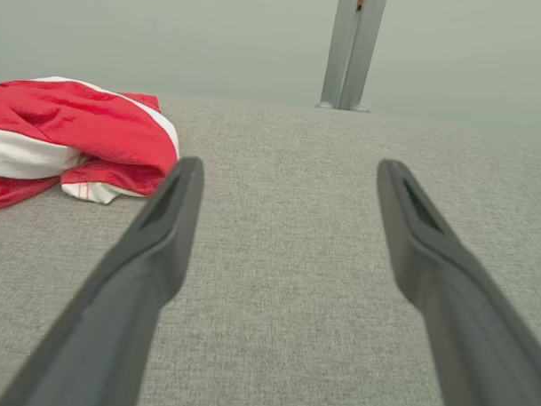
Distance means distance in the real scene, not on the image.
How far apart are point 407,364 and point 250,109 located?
29.6cm

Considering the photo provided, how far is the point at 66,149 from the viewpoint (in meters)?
0.276

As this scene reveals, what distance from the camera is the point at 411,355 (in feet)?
0.753

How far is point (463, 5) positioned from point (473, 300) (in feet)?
2.523

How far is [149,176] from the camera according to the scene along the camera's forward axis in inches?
11.42

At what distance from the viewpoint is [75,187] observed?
0.289 meters

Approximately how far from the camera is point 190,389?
0.677 feet

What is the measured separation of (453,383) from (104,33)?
2.536ft

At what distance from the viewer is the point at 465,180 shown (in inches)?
14.31

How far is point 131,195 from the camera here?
300 mm

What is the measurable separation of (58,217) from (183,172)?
0.217m

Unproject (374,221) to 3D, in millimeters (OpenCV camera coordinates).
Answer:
(72, 12, 304)

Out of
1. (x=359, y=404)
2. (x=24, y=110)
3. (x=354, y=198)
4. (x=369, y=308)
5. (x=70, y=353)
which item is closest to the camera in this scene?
(x=70, y=353)

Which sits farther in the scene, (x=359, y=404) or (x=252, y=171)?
(x=252, y=171)

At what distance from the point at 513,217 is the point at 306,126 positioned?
19.3 centimetres

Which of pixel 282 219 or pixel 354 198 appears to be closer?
pixel 282 219

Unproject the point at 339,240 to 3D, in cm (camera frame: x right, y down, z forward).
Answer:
(4.5, 2.3, 28.6)

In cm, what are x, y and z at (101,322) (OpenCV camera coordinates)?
(-2.6, 1.8, 6.8)

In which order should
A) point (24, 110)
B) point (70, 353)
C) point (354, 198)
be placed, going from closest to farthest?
1. point (70, 353)
2. point (24, 110)
3. point (354, 198)

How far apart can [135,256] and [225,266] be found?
18.5 centimetres

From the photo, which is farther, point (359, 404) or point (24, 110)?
point (24, 110)

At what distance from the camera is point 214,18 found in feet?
2.271

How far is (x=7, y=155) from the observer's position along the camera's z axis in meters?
0.266
